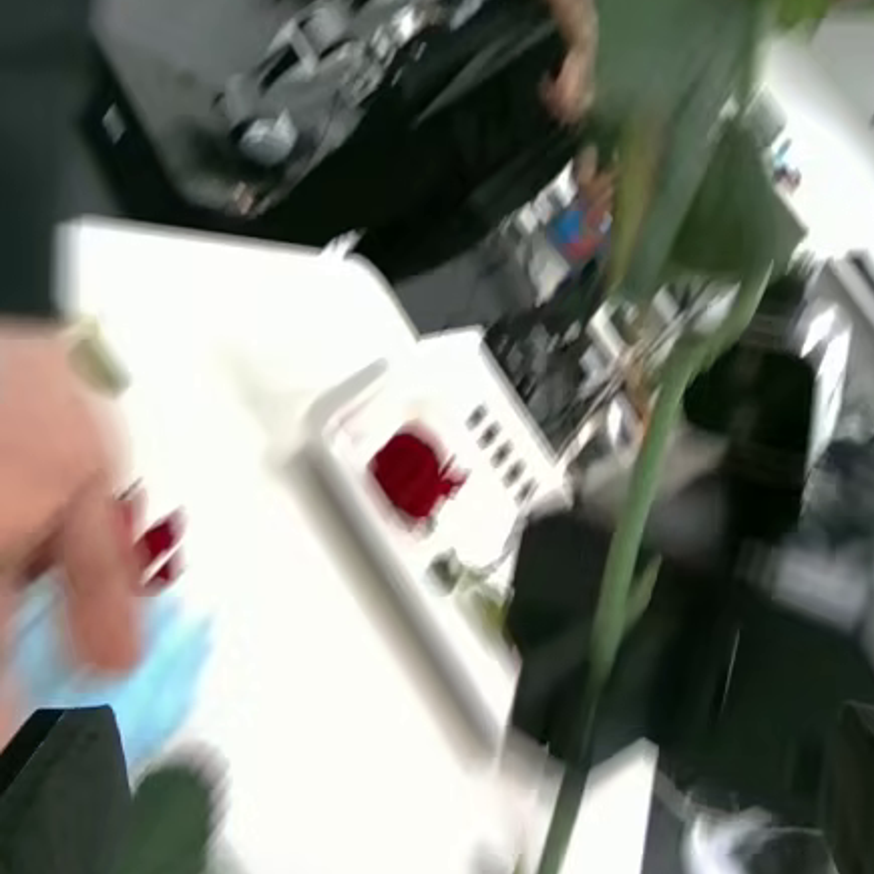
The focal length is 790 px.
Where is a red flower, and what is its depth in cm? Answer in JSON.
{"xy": [412, 475], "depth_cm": 69.3}
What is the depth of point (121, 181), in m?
2.14
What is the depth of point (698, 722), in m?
0.20
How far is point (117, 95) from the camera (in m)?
2.15
